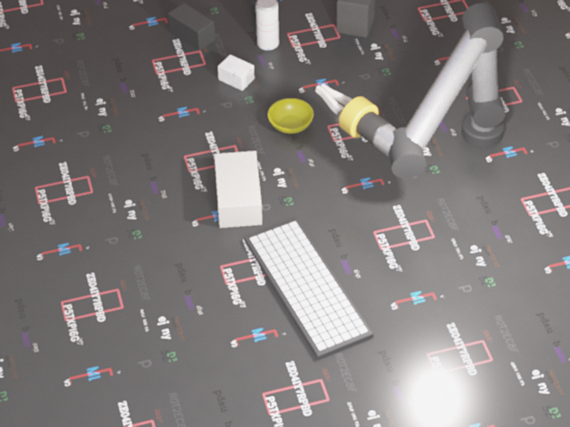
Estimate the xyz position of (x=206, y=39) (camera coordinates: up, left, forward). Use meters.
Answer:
(0.435, 0.197, 3.553)

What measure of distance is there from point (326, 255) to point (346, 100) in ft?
1.14

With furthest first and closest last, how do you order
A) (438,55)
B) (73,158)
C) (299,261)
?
1. (438,55)
2. (73,158)
3. (299,261)

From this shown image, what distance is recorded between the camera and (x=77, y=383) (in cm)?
288.0

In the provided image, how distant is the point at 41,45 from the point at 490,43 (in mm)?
1169

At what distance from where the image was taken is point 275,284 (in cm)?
302.9

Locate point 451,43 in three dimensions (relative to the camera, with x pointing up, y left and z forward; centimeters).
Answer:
(42.7, -41.8, 356.2)

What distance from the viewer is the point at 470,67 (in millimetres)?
3065

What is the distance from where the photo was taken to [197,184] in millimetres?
3248

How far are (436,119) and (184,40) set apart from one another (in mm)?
823

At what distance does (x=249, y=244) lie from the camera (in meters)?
3.11

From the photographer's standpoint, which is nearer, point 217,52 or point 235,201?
point 235,201

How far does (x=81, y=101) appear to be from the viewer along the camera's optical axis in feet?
11.28

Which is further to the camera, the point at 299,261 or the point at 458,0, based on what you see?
the point at 458,0

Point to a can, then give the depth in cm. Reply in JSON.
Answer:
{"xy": [267, 24], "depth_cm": 348.7}

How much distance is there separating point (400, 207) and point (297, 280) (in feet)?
1.06

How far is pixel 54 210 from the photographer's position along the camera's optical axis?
3.20 m

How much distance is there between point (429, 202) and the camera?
3.20 metres
